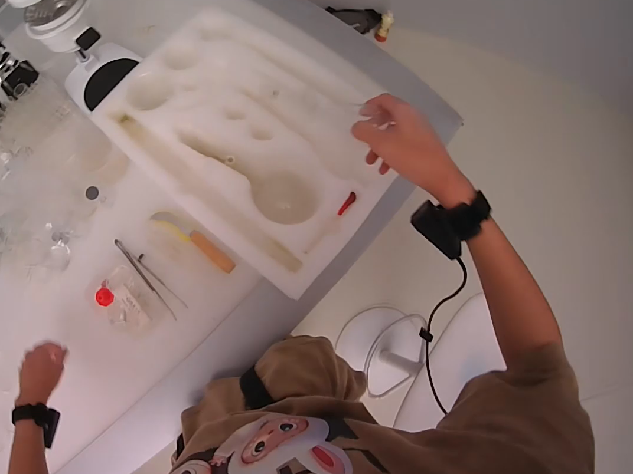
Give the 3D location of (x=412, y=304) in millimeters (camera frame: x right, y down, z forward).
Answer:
(413, 273, 1469)

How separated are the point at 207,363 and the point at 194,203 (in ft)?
0.986

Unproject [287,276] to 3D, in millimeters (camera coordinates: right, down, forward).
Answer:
(-39, 55, 499)

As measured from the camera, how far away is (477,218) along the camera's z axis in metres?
0.343

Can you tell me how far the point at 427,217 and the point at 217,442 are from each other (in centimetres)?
34.4

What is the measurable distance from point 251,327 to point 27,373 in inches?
15.44

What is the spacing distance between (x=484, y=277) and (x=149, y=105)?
1.716 ft

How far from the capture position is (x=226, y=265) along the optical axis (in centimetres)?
62.2

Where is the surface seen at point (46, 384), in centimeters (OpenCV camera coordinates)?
(-38.2, 22.7, 39.2)

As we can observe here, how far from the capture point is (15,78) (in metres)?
0.521

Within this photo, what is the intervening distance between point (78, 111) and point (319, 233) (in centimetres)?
55.4

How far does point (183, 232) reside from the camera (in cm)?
62.6

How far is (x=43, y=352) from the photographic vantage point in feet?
1.381

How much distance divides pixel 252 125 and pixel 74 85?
0.451 metres

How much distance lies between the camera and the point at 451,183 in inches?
13.65

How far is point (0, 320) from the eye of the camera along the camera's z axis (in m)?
0.521

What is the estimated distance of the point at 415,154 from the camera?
0.360 metres

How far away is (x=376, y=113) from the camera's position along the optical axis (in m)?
0.417
